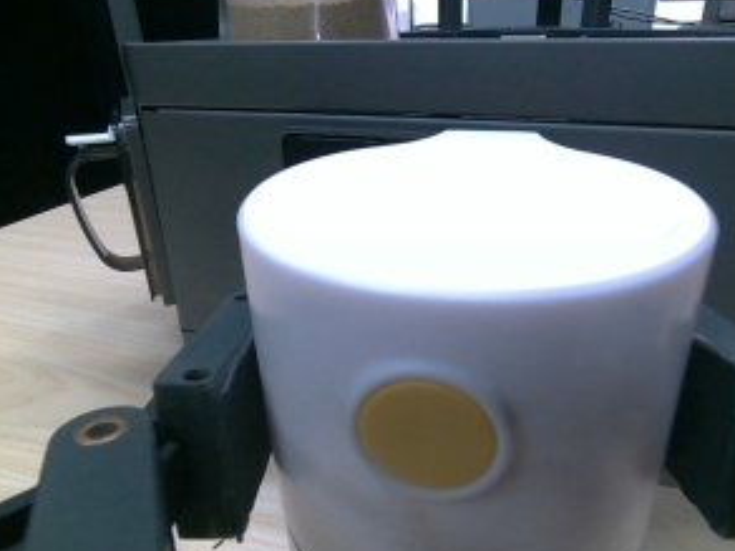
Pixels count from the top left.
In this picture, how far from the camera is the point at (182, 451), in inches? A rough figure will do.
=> 3 inches
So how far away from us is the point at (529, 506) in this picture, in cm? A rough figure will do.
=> 6 centimeters
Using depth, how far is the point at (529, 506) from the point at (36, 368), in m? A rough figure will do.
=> 0.30 meters
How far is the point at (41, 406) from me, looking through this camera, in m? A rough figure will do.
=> 0.27 meters
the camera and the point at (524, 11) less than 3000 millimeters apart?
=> Yes
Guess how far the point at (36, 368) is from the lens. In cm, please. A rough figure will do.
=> 30 centimeters
